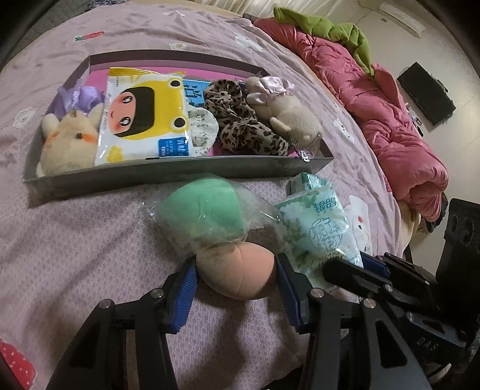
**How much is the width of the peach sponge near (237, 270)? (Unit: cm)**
Approximately 4.6 centimeters.

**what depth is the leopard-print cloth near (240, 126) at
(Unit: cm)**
Somewhere near 14.0 centimeters.

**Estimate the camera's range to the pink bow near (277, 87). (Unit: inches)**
6.4 inches.

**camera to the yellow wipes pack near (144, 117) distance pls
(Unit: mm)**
Roughly 111 millimeters from the viewpoint.

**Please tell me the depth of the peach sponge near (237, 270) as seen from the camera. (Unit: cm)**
Its depth is about 9.9 centimeters.

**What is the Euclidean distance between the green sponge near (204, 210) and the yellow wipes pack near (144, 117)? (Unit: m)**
Somewhere around 0.087 meters.

